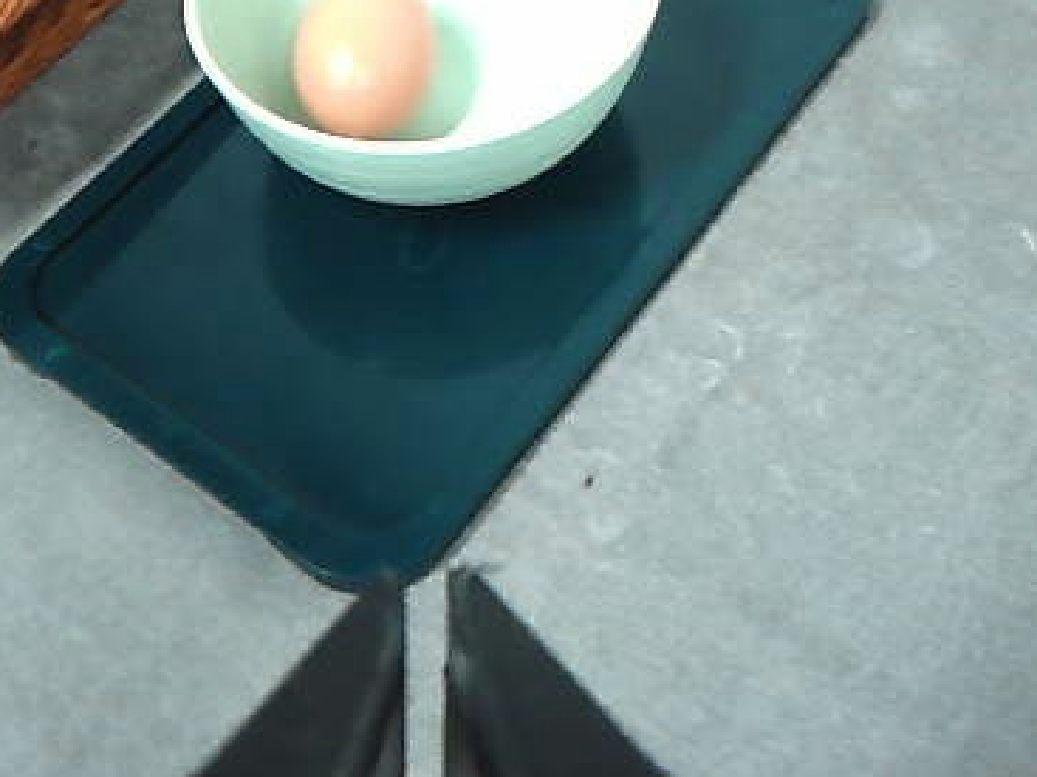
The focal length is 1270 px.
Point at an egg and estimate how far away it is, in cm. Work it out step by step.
Pixel: (363, 49)
Edges: (292, 53), (433, 53)
Size in pixels = 433 - 292 = 141 px
Actual size ≈ 4.1 cm
Depth = focal length · actual size / size in pixels = 1270 · 4.1 / 141 = 36.9 cm
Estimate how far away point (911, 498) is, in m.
0.323
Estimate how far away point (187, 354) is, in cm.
36.1
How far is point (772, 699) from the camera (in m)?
0.300
